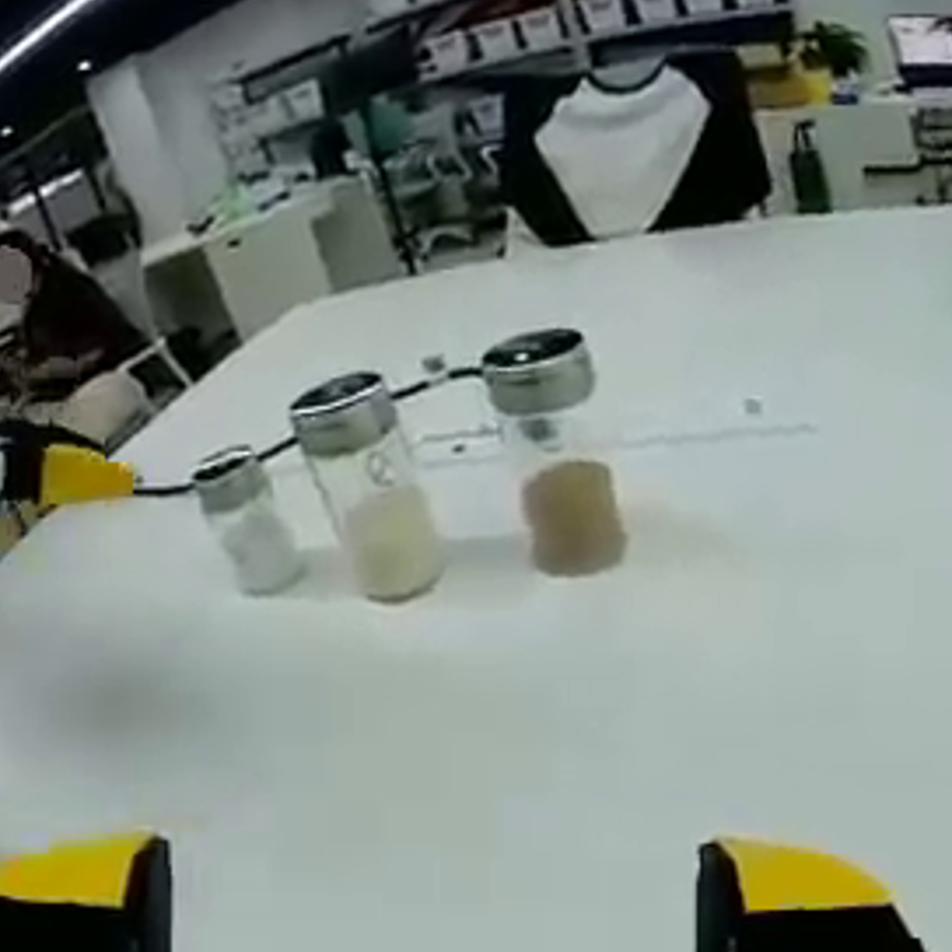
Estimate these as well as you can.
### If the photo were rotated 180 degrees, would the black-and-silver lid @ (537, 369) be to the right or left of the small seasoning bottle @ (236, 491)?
left

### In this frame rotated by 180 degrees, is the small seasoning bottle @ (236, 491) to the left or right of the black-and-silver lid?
right

